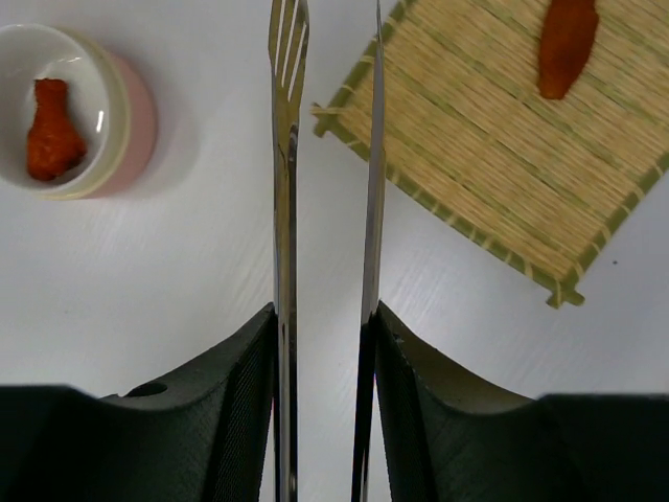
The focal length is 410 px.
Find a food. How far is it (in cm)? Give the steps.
Position in the image: (56, 149)
Edge pixels: (56, 80), (56, 176)
Apparent size = 176 - 80 = 96 px
Real size ≈ 7.0 cm
Distance from the camera = focal length · real size / apparent size = 410 · 7.0 / 96 = 29.9 cm
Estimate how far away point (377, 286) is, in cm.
30.8
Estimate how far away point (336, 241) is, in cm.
30.8
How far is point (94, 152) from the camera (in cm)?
30.4
